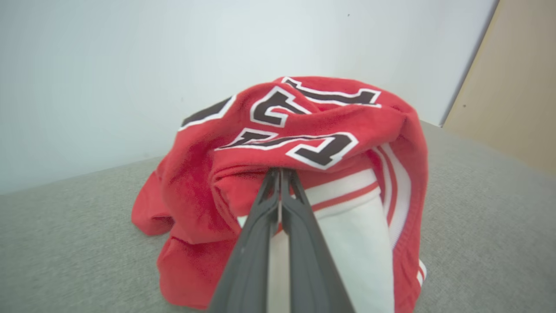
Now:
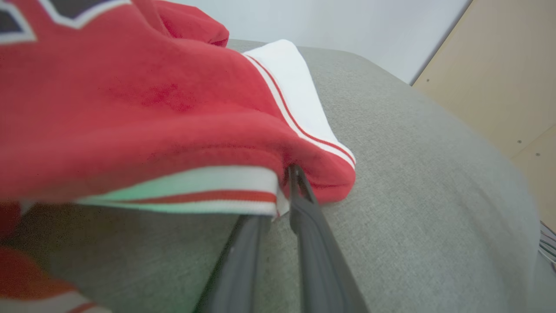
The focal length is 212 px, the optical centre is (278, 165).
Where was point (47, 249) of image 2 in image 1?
out of view
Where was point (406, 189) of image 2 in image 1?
[491, 291]
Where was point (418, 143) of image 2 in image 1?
[486, 218]
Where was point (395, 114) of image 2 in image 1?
[451, 184]
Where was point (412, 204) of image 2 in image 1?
[501, 310]
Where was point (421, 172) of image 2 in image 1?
[501, 260]
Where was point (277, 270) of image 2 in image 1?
out of view
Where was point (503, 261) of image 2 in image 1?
out of view
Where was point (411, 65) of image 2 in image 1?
[444, 100]
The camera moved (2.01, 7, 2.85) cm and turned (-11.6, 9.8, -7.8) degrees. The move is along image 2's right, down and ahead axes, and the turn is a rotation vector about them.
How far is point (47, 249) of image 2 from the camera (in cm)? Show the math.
Same point in image 1: out of view, so can't triangulate
Depth by eye ≈ 7.9 cm
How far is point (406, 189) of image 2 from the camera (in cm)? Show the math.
Same point in image 1: (491, 291)
Lens distortion: too large to triangulate
Depth by eye ≈ 19.3 cm
